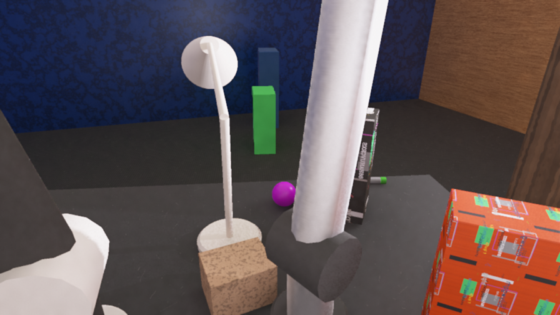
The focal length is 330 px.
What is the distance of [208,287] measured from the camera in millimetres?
423

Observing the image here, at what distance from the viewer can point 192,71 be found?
0.753 meters

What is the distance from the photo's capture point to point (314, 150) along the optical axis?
1.027 feet

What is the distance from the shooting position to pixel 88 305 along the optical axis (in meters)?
0.297

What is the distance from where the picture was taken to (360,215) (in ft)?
2.052

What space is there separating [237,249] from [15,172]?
28.1 centimetres

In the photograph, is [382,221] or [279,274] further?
[382,221]

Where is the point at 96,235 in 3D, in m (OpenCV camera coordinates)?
(-0.196, 0.084, 0.355)

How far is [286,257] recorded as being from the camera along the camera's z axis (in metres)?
0.350

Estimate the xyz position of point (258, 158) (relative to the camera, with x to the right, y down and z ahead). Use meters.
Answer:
(-0.173, 0.008, 2.665)

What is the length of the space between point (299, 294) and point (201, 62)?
54.0 centimetres

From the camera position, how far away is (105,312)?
404mm

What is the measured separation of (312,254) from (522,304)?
17.9 cm

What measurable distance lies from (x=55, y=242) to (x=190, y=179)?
2069 millimetres

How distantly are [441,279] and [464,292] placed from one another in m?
0.021

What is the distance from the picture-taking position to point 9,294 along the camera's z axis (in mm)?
272

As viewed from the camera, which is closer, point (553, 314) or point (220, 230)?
point (553, 314)

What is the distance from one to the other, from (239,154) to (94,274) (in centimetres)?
243.4

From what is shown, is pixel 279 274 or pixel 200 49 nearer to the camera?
pixel 279 274

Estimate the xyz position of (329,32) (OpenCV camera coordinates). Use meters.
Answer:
(0.042, -0.106, 0.283)

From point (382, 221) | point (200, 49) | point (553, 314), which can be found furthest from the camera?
point (200, 49)

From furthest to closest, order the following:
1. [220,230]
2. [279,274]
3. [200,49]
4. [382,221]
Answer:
[200,49] > [382,221] > [220,230] > [279,274]

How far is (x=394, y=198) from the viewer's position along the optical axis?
28.54 inches
